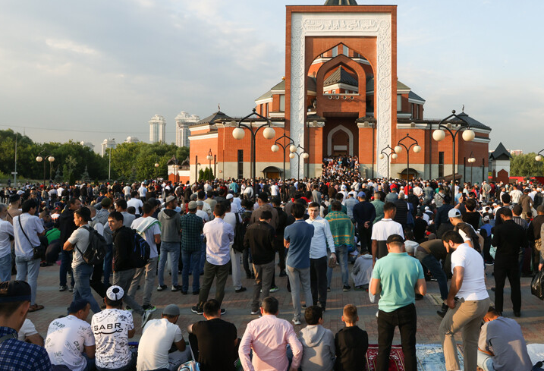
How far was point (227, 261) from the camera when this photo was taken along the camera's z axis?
7859 mm

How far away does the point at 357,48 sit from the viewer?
124 feet

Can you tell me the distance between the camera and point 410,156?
123 ft

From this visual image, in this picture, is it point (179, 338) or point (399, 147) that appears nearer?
point (179, 338)

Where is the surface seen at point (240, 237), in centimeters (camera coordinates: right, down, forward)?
(-57, 101, 951)

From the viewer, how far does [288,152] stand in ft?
127

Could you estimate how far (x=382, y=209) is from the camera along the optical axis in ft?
34.3

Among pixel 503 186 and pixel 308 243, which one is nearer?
pixel 308 243

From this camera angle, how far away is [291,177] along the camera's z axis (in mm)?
38875

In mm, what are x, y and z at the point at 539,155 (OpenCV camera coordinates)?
(16832, -1853, 27195)

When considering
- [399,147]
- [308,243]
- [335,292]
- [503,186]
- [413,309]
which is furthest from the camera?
[399,147]

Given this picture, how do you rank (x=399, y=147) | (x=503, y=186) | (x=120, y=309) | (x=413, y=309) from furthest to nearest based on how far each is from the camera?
(x=399, y=147)
(x=503, y=186)
(x=120, y=309)
(x=413, y=309)

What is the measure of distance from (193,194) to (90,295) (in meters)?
5.36

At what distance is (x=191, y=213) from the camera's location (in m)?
9.07

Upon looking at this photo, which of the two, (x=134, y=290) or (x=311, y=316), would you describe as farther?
(x=134, y=290)

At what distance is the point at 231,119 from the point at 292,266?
105 feet

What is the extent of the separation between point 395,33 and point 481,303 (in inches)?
1421

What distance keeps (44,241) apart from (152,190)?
6.78 metres

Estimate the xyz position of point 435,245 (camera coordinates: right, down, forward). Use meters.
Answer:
(2.85, 1.03, 7.78)

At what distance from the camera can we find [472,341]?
4798mm

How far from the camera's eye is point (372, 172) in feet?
124

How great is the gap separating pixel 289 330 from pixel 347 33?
36.1 meters

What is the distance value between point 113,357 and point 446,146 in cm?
3761
